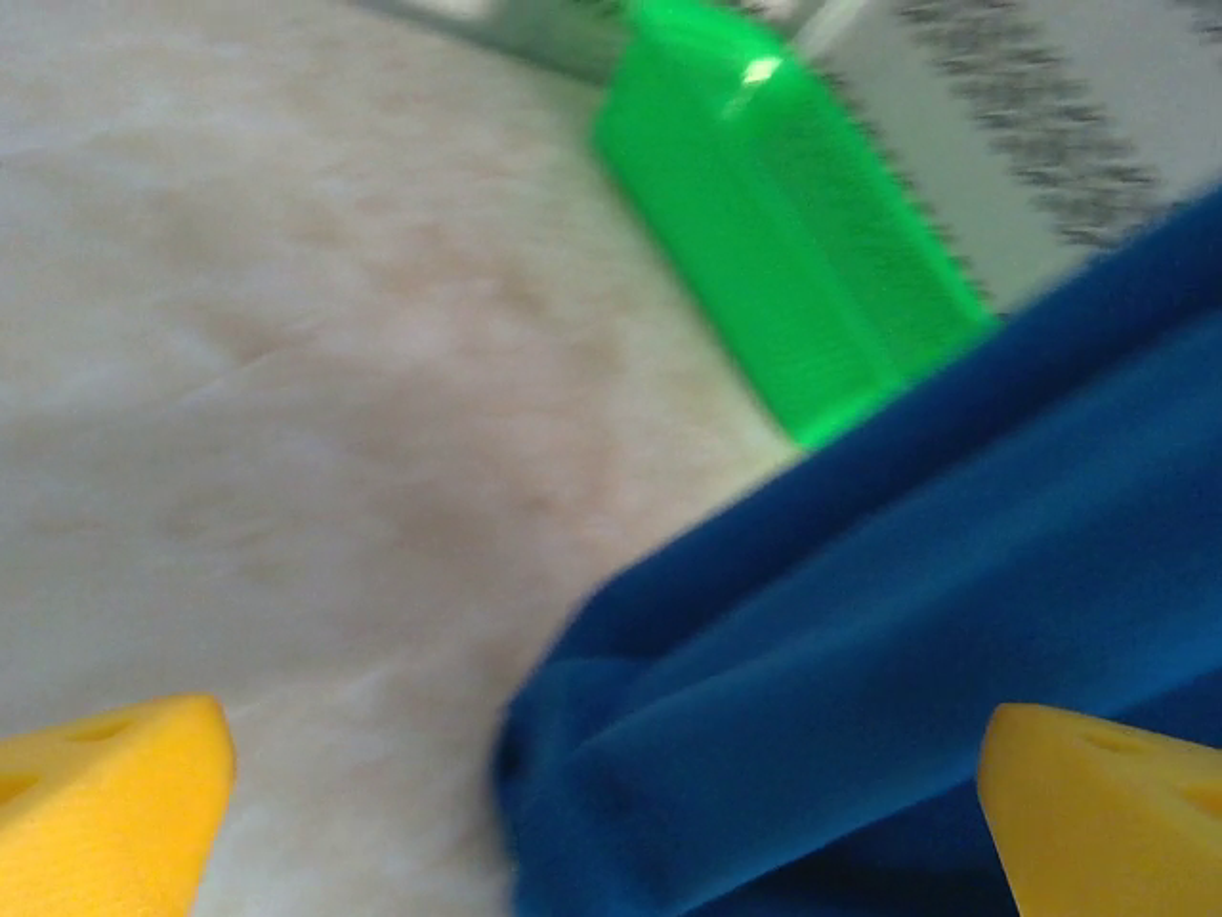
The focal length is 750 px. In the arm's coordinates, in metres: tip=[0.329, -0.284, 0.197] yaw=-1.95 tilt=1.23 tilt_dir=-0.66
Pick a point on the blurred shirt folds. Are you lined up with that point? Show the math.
Blurred shirt folds: pixel (860, 631)
Spot straight below the gripper: (207, 912)
Gap right in the picture ~ 0.049 m
Gap up in the picture ~ 0.027 m
Picture right, in the arm's axes = (cos(yaw), sin(yaw)) = (cos(-1.95), sin(-1.95)) = (-0.370, -0.929)
Picture up, in the arm's axes = (-sin(yaw), cos(yaw)) = (0.929, -0.370)
Move = gap right * picture right + gap up * picture up = 0.049 * (-0.370, -0.929) + 0.027 * (0.929, -0.370) = (0.007, -0.056) m
New position = tip + move = (0.329, -0.284) + (0.007, -0.056) = (0.336, -0.340) m
Length of the move = sqrt(0.007**2 + (-0.056)**2) = 0.056 m
Lined up (within 0.02 m)? 0.056 >= 0.02, so no
